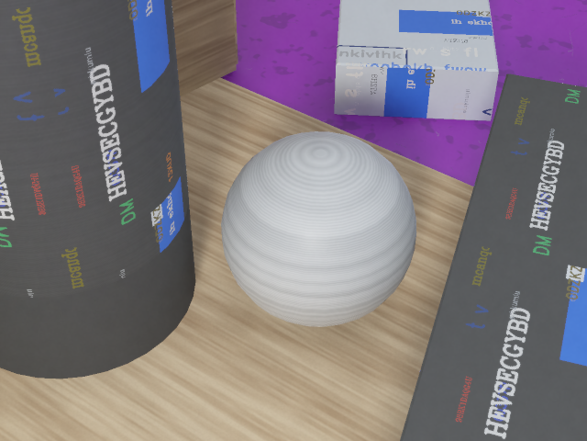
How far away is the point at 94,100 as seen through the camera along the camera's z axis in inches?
11.06

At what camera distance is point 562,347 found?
28.8 centimetres

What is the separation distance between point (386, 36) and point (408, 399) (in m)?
0.18

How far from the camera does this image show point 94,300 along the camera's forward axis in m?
0.33

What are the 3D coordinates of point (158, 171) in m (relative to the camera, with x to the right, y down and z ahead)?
(-0.041, -0.015, 0.316)

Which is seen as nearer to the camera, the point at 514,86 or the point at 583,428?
the point at 583,428

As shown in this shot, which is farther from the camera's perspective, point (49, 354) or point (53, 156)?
point (49, 354)

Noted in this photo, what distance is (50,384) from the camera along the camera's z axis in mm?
346

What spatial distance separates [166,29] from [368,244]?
0.09 m

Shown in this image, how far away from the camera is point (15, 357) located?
0.34m

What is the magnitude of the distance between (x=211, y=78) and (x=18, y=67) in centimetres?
21.5

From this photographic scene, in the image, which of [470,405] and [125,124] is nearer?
[470,405]

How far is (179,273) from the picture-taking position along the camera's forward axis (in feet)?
1.16

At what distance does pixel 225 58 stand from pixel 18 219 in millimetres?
197

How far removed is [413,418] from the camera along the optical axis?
0.885 ft

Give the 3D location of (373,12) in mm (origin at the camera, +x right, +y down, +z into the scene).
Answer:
(37, -95, 473)

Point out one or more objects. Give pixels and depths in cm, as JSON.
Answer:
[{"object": "ball", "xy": [318, 229], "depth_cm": 32.1}]

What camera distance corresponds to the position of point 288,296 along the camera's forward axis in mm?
331
